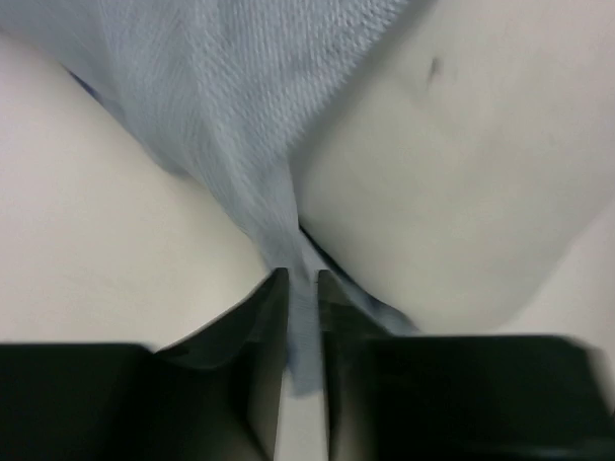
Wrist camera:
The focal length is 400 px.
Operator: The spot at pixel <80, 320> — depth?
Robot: roughly 26.3 cm
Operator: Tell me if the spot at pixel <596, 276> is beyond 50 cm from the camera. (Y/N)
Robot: N
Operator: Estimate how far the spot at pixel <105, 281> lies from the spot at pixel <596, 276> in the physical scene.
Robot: roughly 39.2 cm
